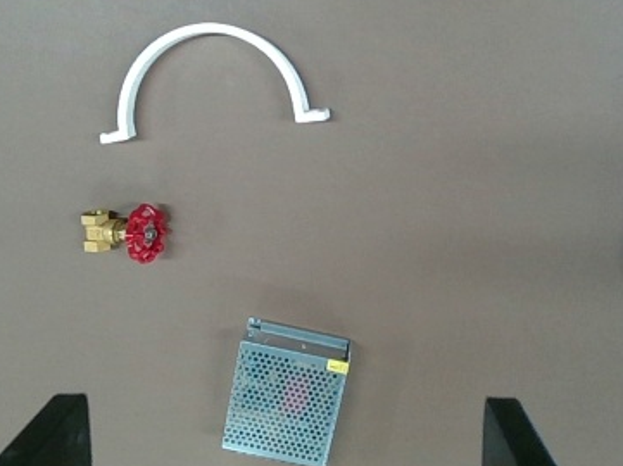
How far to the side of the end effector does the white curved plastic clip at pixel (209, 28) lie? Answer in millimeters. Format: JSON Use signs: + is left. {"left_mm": 90}
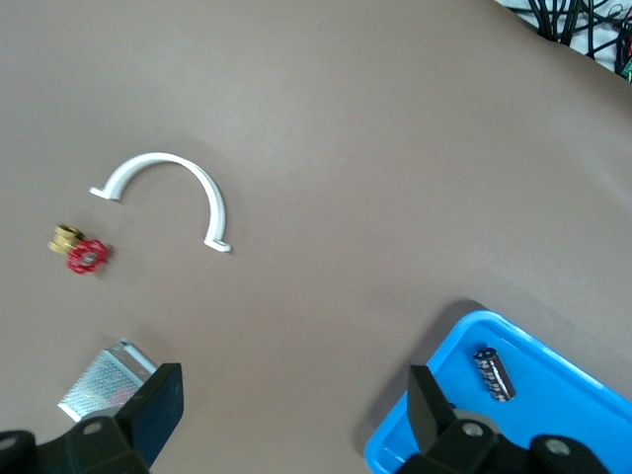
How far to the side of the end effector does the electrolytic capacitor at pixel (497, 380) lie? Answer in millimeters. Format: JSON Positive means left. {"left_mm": -232}
